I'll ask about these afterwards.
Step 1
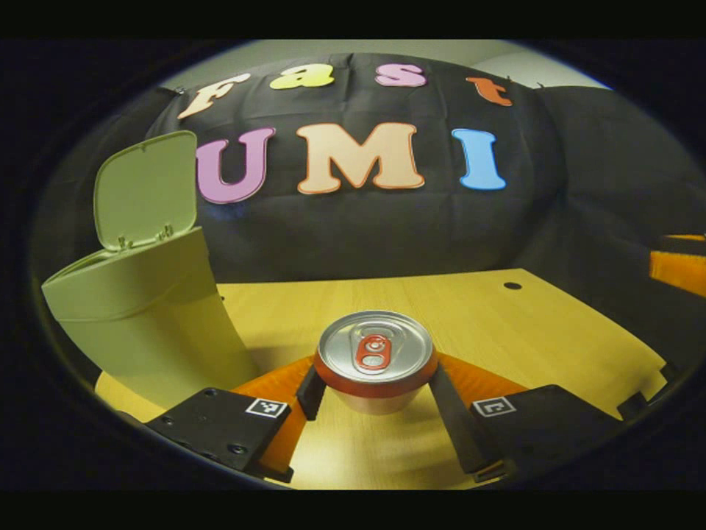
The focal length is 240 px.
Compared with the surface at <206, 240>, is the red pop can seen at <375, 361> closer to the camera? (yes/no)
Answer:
yes
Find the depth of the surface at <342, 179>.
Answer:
It's roughly 61.2 centimetres from the lens.
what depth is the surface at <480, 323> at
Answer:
About 42.9 centimetres from the camera.
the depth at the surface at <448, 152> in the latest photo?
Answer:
Depth: 56.8 centimetres.
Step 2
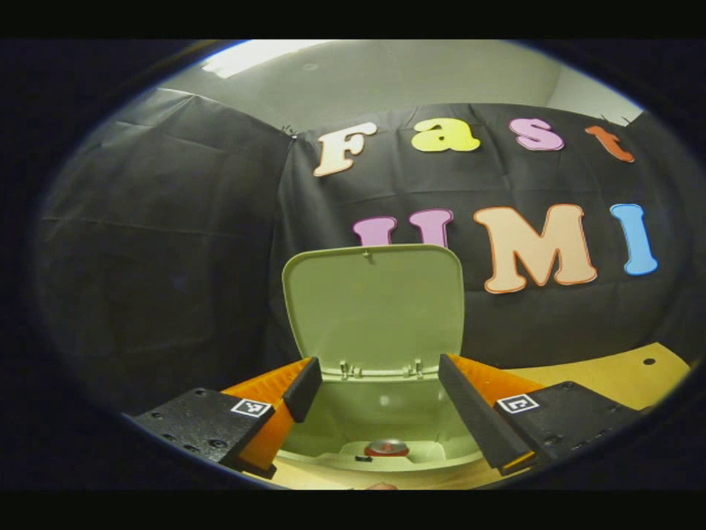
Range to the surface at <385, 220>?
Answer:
It's 69.3 centimetres away.
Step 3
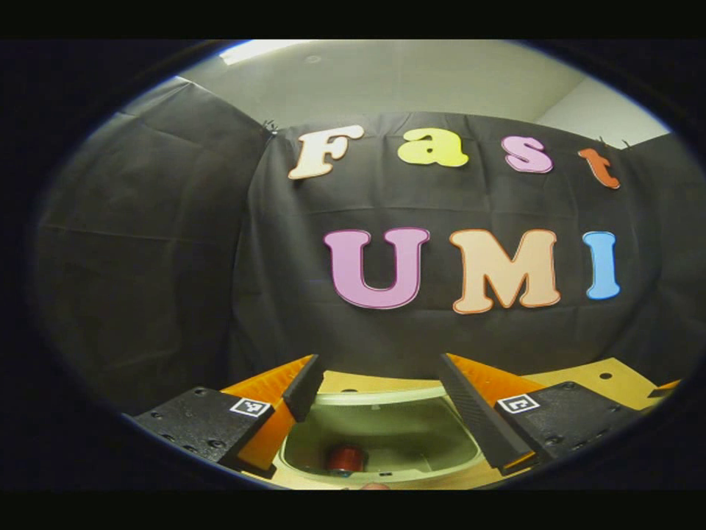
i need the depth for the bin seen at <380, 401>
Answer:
Maybe 12.0 centimetres.
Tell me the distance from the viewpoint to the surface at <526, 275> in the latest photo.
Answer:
That's 51.5 centimetres.
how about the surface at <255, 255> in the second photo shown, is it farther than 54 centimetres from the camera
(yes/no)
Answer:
yes
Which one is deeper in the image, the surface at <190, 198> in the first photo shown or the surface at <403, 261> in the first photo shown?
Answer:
The surface at <403, 261> in the first photo shown, I'd say.
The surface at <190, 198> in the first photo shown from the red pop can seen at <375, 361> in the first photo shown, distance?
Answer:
About 30.6 centimetres.
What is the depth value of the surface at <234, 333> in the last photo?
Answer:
Roughly 74.5 centimetres from the viewpoint.
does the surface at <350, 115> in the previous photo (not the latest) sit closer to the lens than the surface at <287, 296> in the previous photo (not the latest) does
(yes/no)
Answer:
no
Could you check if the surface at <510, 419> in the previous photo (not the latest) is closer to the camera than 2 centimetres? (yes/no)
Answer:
no
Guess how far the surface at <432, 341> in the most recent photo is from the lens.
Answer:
63.5 centimetres.
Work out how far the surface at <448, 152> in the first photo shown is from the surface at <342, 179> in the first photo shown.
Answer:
About 33.0 centimetres apart.
